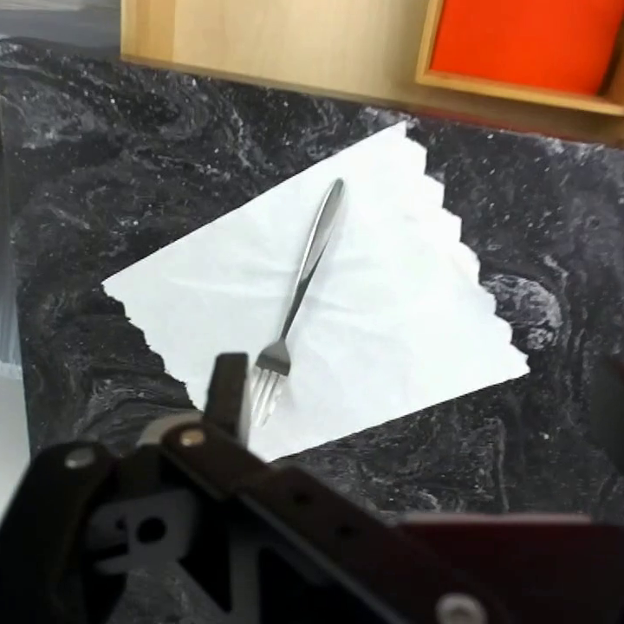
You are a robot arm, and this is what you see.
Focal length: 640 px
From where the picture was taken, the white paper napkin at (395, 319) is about 44.1 cm away.
